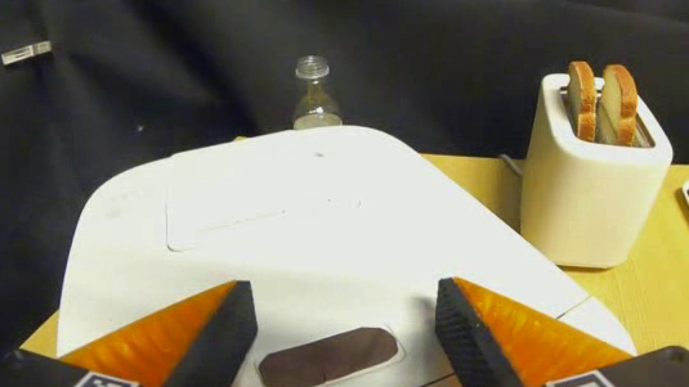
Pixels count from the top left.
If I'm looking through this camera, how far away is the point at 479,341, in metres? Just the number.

0.113

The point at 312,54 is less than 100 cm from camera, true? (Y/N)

Y

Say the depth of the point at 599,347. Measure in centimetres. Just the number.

9.6

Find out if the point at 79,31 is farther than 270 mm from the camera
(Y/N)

Y

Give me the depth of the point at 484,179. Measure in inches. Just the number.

21.8

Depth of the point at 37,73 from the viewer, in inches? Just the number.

24.3

